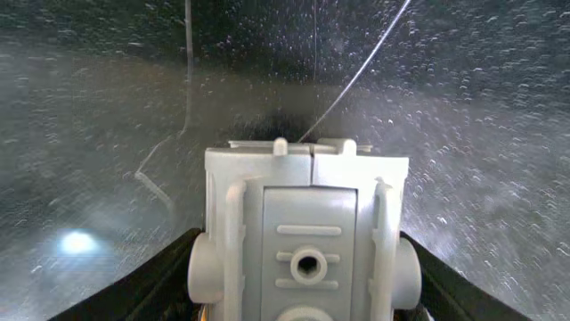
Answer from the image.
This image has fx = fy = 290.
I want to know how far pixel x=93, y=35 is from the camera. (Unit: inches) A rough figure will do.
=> It's roughly 5 inches from the lens.
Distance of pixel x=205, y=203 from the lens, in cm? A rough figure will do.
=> Roughly 13 centimetres.
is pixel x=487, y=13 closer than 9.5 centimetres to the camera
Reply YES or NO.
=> NO
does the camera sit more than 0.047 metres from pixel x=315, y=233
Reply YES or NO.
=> YES
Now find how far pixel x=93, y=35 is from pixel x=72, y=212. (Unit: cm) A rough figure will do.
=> 8 centimetres or so.
